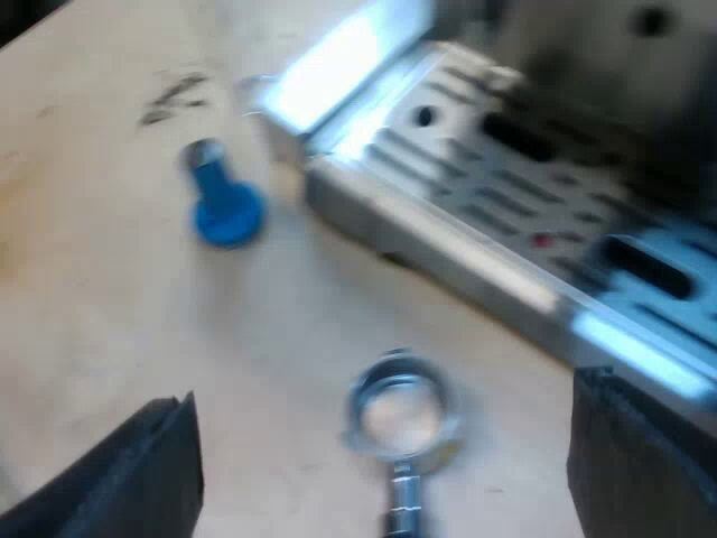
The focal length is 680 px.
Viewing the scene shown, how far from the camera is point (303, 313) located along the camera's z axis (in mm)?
437

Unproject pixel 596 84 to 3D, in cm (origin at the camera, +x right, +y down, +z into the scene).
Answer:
(13.3, -11.5, 40.3)

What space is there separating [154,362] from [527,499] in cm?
23.8

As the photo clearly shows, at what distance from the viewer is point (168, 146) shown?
1.711ft

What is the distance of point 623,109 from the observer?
0.403 metres

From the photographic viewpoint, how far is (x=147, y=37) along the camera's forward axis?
0.587 m

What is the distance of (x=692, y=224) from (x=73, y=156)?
434mm

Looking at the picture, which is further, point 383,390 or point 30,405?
point 30,405

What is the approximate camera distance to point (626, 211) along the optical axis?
0.379 metres

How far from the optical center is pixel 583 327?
354 millimetres

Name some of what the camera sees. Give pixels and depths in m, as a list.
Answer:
- tray [528, 213]: 0.387 m
- blue tamper [224, 206]: 0.449 m
- holder [399, 410]: 0.397 m
- table [89, 293]: 0.464 m

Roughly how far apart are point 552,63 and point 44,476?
389mm

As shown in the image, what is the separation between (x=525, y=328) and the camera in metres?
0.386

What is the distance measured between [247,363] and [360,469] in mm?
97

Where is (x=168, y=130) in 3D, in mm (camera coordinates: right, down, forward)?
(-154, -116, 530)

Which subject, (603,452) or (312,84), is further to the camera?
(312,84)

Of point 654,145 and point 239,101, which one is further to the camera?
point 239,101

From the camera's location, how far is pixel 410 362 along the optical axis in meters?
0.381
